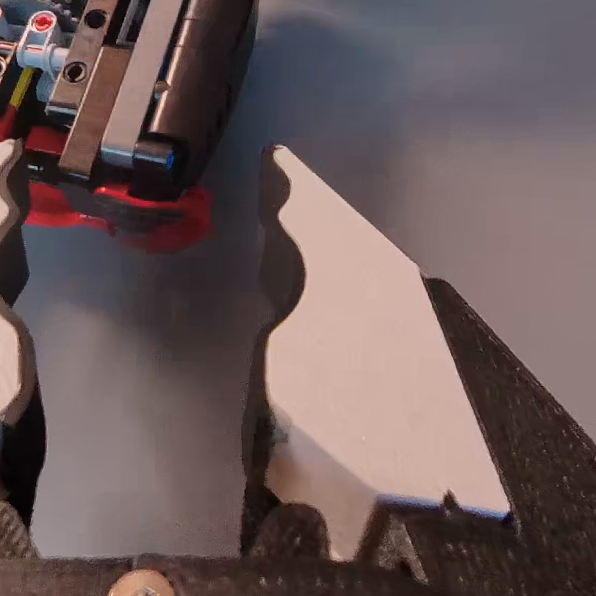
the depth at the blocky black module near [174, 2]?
It's roughly 5.2 in from the lens.
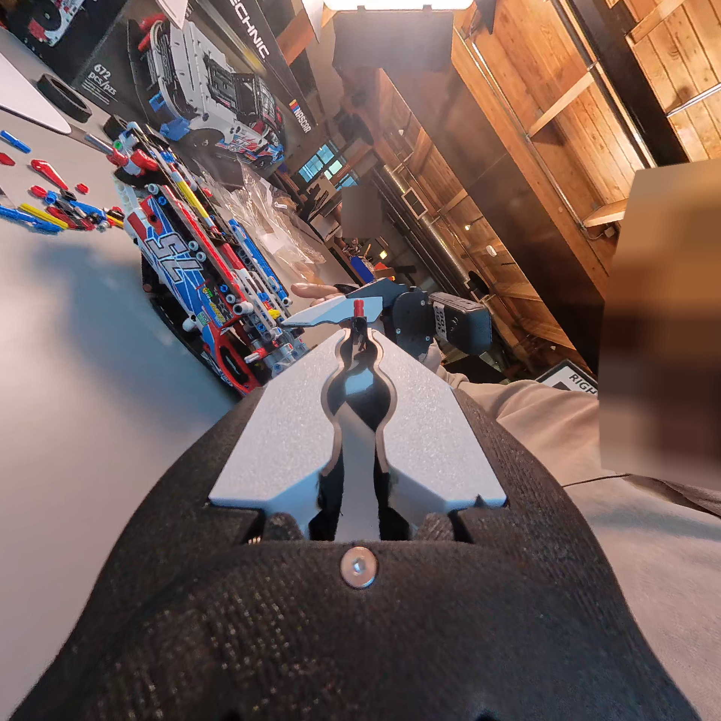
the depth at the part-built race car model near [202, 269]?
It's roughly 8.4 in from the lens.
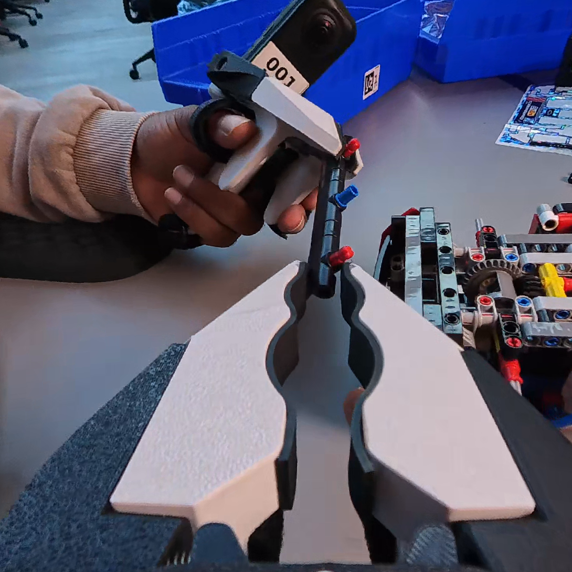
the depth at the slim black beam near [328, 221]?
It's roughly 6.3 in from the lens.
